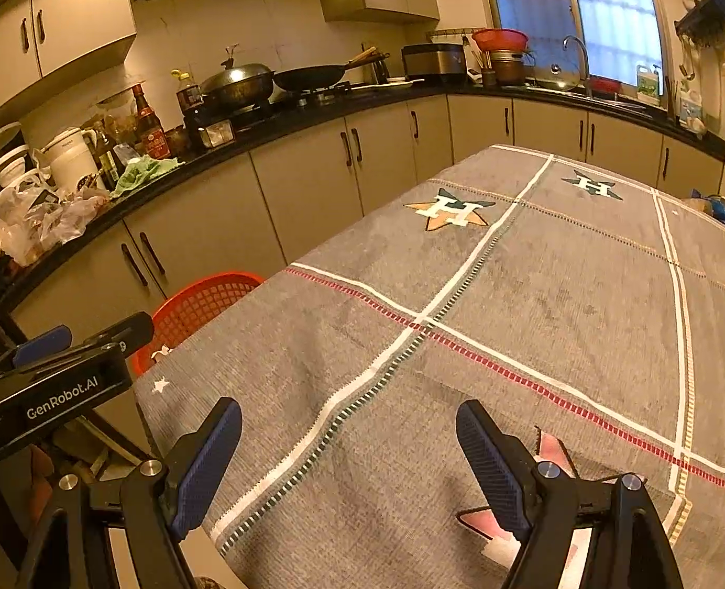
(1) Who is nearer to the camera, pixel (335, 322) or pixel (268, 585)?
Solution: pixel (268, 585)
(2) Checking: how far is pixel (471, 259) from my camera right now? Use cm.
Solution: 26.9 centimeters
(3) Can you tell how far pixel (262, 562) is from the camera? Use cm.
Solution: 10.6 centimeters
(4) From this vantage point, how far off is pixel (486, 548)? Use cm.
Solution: 10.1 centimeters
